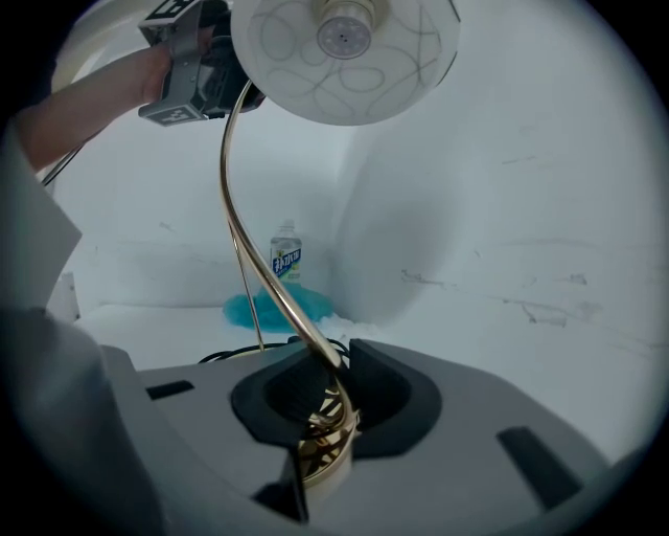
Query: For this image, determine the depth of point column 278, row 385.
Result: 5.9 centimeters.
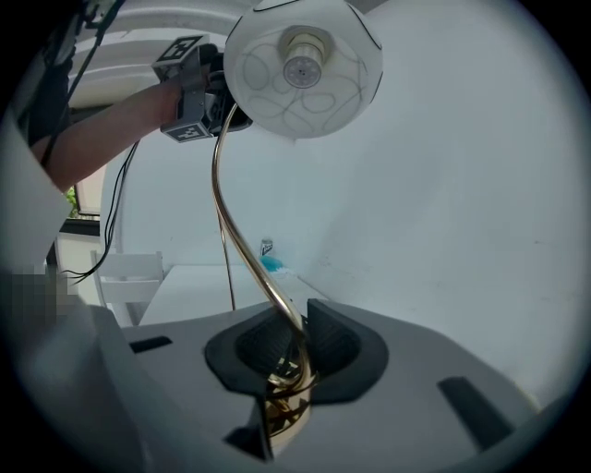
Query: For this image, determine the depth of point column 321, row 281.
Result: 56.0 centimeters.
